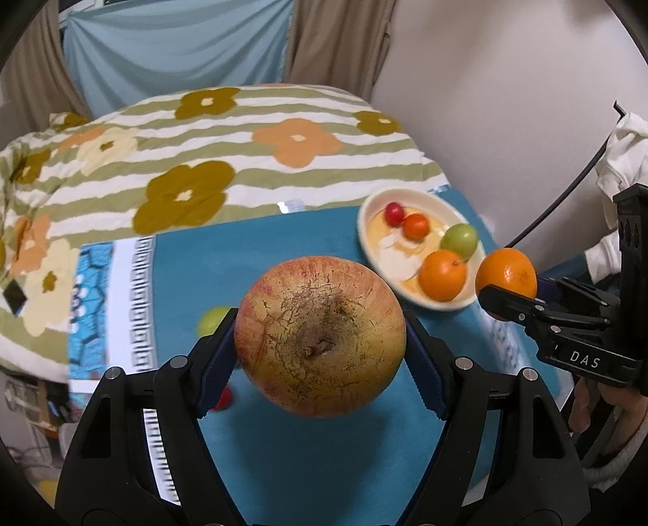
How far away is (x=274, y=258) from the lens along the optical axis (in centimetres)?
29.1

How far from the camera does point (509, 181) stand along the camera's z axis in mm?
702

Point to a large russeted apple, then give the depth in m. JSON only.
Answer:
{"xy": [319, 338], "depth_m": 0.079}

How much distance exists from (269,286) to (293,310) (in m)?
0.01

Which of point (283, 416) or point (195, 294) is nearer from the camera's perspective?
point (283, 416)

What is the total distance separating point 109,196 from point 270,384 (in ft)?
2.47

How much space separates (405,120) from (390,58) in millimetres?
390

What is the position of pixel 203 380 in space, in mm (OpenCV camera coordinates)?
(-38, 42, 65)

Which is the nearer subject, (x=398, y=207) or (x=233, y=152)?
(x=398, y=207)

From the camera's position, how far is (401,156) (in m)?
0.79

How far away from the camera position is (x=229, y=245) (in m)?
0.29

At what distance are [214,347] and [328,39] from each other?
56.52 inches

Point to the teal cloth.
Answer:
(324, 465)

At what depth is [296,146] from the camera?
740mm

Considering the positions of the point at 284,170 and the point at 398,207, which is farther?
the point at 284,170

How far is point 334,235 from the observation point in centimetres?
32.7

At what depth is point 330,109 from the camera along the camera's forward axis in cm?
93.1

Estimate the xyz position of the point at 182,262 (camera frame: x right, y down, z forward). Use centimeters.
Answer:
(-16.4, 1.7, 26.1)

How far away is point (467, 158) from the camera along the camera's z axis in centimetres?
85.0
